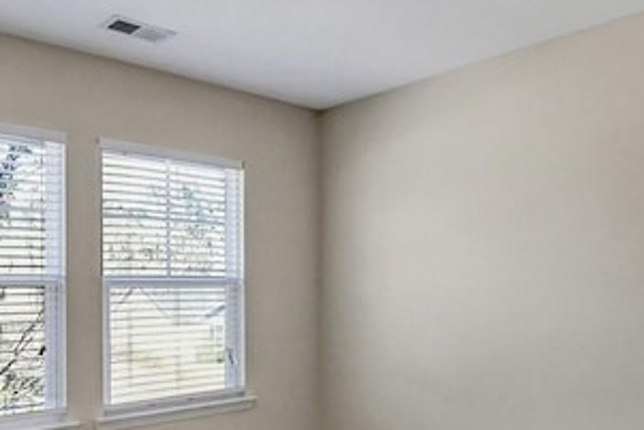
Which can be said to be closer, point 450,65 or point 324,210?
point 450,65

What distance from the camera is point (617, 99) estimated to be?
126 inches

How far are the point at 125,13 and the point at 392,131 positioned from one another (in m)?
1.72

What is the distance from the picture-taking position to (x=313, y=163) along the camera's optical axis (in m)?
4.86

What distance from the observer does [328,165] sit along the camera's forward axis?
190 inches

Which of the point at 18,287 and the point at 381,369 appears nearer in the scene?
the point at 18,287

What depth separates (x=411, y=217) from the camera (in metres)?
4.18

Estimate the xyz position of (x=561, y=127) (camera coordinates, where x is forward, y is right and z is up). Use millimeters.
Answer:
(3419, 1199, 431)

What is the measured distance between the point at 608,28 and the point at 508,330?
156 cm

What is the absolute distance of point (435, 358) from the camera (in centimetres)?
396

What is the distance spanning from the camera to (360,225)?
4.53 meters

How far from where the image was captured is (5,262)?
3.51 metres

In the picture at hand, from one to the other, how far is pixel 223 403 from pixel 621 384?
7.64 ft

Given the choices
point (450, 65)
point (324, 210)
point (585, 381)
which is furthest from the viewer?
point (324, 210)

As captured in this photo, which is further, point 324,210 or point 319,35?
point 324,210

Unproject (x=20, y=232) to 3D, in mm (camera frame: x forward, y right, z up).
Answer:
(3579, -1485, -99)

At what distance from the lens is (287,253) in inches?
183

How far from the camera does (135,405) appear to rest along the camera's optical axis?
3869mm

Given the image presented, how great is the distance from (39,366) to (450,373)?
2192 mm

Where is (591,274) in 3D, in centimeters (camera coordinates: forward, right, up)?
(322, 130, -29)

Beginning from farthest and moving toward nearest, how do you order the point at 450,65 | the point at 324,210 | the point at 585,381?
the point at 324,210 > the point at 450,65 > the point at 585,381

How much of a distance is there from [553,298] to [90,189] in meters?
2.48

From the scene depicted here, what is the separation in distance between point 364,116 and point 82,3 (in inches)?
74.9
